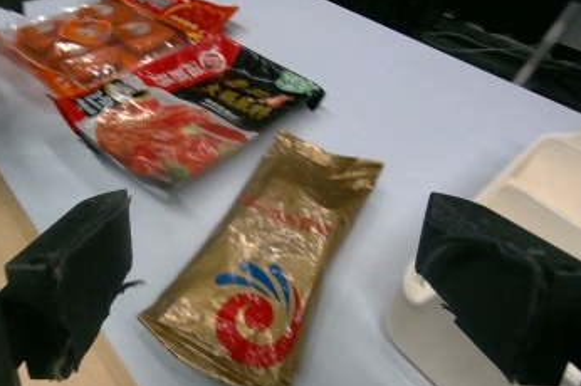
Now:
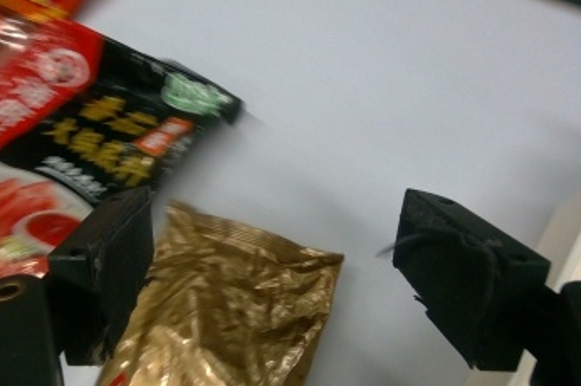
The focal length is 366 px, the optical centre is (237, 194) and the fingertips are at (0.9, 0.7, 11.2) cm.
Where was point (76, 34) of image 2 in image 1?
[224, 43]
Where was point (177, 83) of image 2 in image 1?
[286, 77]
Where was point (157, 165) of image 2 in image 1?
[273, 112]
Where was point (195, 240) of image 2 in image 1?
[292, 153]
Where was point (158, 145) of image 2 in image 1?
[275, 102]
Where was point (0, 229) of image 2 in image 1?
[181, 123]
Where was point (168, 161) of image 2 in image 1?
[280, 111]
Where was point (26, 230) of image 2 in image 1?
[196, 126]
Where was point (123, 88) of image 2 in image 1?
[248, 76]
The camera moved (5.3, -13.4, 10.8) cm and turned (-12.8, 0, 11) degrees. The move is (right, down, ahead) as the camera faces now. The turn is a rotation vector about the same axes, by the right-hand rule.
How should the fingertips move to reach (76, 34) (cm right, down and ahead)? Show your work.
Match in image 1: (224, 43)
Lens distortion: small
Without the rotation = (224, 43) rotated by (12.8, 0, -11) degrees = (181, -58)
Disparity in x = 181 − 76 = 105 px
Pixels from centre = 181 − 237 = -56 px
Depth = (focal length × move right − pixels from centre × move ahead) ÷ disparity = (366 × 5.3 − (-56) × 10.8) ÷ 105 = (1939.8 − (-604.8)) ÷ 105 = 2544.6 ÷ 105 = 24.2 cm
Right of the camera ≈ -10.8 cm
Down from the camera ≈ -10.7 cm
Offset = (right, down, depth) − fingertips = (-10.8, -10.7, 24.2) − (0.9, 0.7, 11.2) = (-11.7, -11.4, 13.0) cm
Between the fingers? no
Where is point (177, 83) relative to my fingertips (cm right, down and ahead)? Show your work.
Match in image 1: (286, 77)
Lens distortion: small
Without the rotation = (286, 77) rotated by (12.8, 0, -11) degrees = (257, -30)
Disparity in y = -30 − 83 = -113 px
Pixels from centre = -30 − 194 = -224 px
Depth = (focal length × move down − pixels from centre × move ahead) ÷ disparity = (366 × (-13.4) − (-224) × 10.8) ÷ (-113) = (-4904.4 − (-2419.2)) ÷ (-113) = -2485.2 ÷ (-113) = 22.0 cm
Right of the camera = (x − centre x) × depth ÷ focal length = (177 − 237) × 22.0 ÷ 366 = -3.6 cm
Down from the camera = (y − centre y) × depth ÷ focal length = (83 − 194) × 22.0 ÷ 366 = -6.7 cm
Offset = (right, down, depth) − fingertips = (-3.6, -6.7, 22.0) − (0.9, 0.7, 11.2) = (-4.5, -7.4, 10.8) cm
Between the fingers? no
